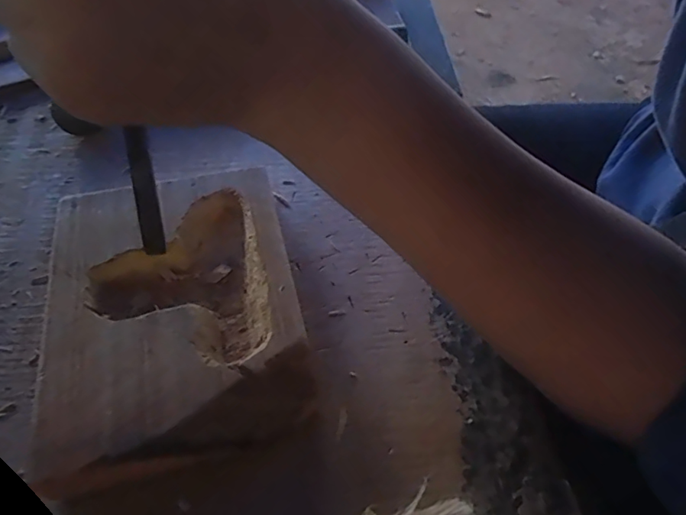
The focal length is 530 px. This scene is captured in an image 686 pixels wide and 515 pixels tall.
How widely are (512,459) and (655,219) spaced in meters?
0.155

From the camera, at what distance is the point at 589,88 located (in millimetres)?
1535

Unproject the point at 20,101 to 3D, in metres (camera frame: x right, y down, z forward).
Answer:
(-0.221, -0.107, 0.361)

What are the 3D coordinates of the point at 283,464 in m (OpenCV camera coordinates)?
(-0.023, 0.079, 0.202)

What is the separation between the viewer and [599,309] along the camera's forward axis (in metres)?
0.191

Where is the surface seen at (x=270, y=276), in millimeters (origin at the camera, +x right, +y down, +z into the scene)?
(-32, 9, 233)

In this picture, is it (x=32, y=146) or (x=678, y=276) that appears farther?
(x=32, y=146)

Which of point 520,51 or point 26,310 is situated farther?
point 520,51

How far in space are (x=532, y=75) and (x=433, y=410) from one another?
1596 mm

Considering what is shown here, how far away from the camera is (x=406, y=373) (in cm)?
22.6

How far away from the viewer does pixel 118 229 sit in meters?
0.252

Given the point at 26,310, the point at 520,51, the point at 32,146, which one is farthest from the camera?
the point at 520,51

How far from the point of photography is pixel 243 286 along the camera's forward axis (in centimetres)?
24.6

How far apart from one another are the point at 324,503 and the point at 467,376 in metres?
0.078

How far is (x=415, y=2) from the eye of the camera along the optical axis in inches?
18.16

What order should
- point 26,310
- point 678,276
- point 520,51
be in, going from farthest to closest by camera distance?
point 520,51 → point 26,310 → point 678,276

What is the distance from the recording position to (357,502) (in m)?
0.194

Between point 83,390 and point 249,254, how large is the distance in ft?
0.290

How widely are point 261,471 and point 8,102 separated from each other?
31.4 cm

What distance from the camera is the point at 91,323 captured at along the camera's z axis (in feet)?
0.717

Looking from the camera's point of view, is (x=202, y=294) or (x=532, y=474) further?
(x=202, y=294)

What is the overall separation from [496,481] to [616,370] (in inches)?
2.36

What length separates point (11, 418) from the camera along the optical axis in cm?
21.8
